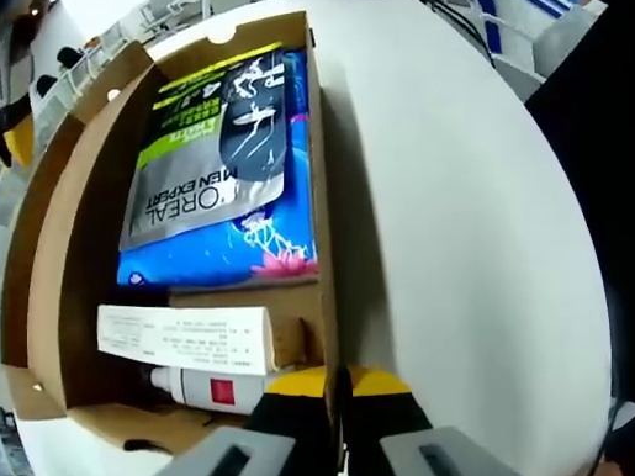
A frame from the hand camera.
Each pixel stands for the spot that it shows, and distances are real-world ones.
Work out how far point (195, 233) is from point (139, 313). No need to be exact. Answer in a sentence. In the real scene, point (195, 233) and point (139, 313) are separated by 51 mm, point to point.
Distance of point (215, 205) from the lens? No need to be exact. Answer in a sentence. Measured from the camera, point (215, 205) is 121 mm away.
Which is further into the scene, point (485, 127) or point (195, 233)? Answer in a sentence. Measured from the camera, the farther of point (485, 127) and point (195, 233) is point (485, 127).
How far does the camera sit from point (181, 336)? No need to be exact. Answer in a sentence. The camera's distance to point (181, 336) comes out to 97 mm.
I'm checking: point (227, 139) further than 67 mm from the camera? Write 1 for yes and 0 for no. 1
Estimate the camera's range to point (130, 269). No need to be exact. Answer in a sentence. The distance between the lens and point (130, 269) is 127 mm.
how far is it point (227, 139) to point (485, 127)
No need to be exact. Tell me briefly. Straight-line distance, point (227, 139) to point (485, 127): 224 mm.
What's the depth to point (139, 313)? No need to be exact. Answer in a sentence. The camera depth at point (139, 313) is 104 mm.
